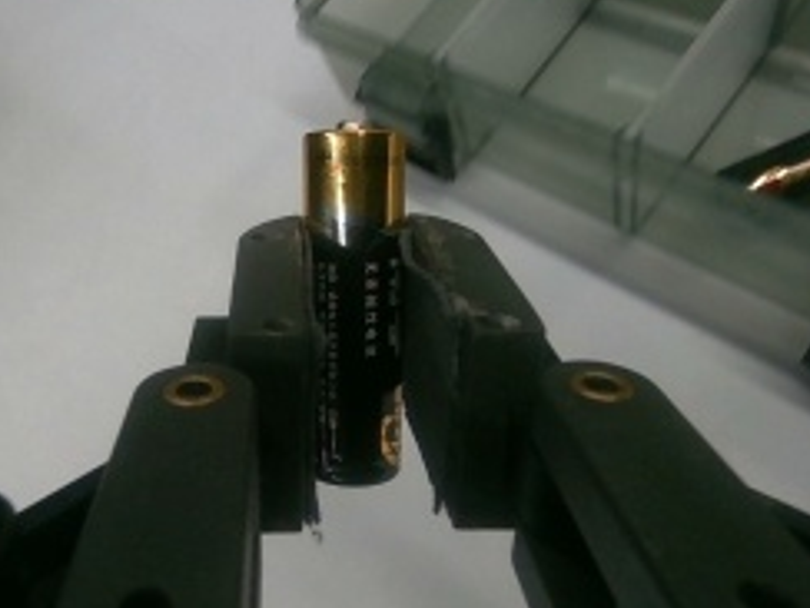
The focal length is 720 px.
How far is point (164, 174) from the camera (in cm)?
24.5
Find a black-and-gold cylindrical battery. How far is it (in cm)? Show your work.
Position in the image: (353, 154)
Edges: (353, 124), (353, 483)
Size in the image = 483 - 124 = 359 px
Real size ≈ 5.0 cm
Depth = focal length * real size / size in the image = 720 * 5.0 / 359 = 10.0 cm
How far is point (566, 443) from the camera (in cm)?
6.7
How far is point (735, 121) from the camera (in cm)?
17.8
